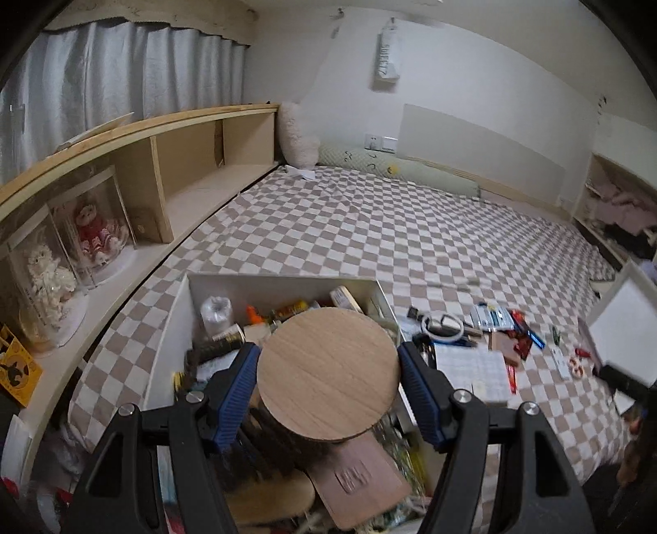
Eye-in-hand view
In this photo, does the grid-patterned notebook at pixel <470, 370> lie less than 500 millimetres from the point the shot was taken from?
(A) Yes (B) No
A
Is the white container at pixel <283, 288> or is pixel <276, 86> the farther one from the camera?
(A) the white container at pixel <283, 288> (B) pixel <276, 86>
B
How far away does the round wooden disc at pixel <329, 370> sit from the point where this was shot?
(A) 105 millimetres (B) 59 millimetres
A
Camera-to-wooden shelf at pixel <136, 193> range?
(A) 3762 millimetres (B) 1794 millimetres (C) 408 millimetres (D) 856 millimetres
C
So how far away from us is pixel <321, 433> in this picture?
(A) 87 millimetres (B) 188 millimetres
A
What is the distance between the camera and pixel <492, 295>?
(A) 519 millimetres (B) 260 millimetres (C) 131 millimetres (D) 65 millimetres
A
